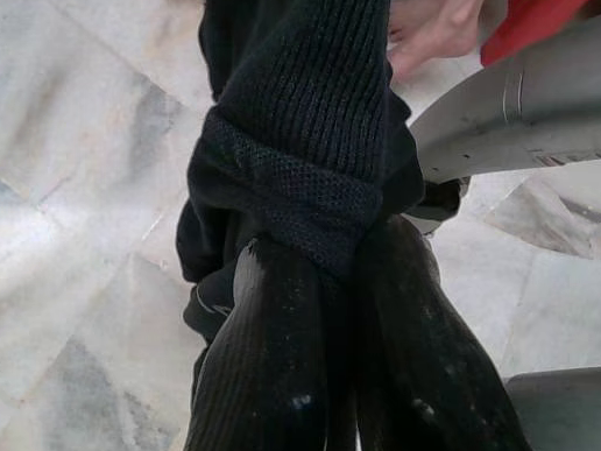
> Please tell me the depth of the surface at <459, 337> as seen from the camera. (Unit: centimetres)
6.2 centimetres
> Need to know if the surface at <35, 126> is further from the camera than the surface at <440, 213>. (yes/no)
yes
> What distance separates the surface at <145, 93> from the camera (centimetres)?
86.9 centimetres
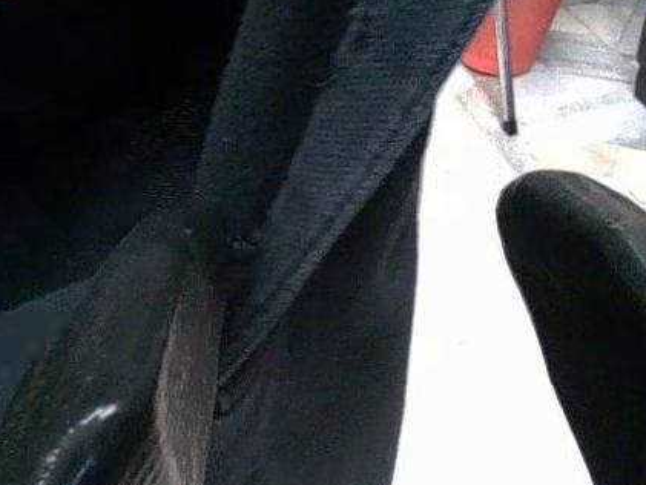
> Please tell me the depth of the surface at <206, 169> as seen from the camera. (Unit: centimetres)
9.1 centimetres
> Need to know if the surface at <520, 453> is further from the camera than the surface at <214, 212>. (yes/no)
yes
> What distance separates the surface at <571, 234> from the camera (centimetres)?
8.0 centimetres
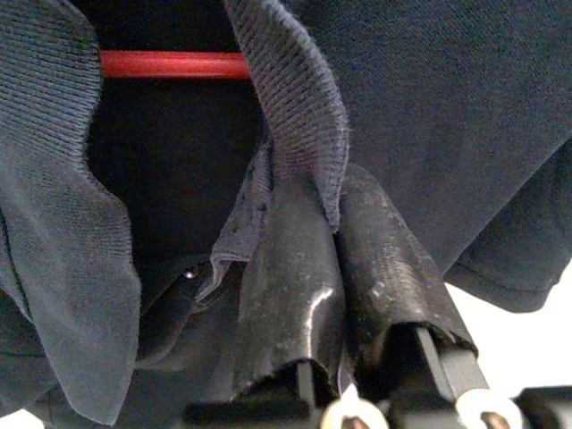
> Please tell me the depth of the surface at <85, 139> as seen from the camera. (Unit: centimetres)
8.6 centimetres
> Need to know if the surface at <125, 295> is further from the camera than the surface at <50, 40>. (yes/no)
yes
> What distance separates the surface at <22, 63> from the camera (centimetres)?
7.8 centimetres
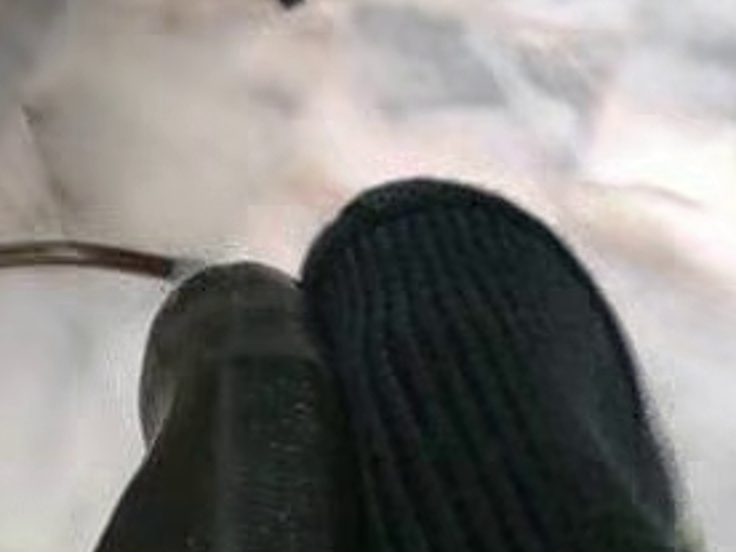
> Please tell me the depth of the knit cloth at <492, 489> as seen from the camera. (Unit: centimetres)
6.2 centimetres
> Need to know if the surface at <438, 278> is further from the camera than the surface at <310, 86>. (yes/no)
no
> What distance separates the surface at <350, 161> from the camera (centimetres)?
93.5 centimetres
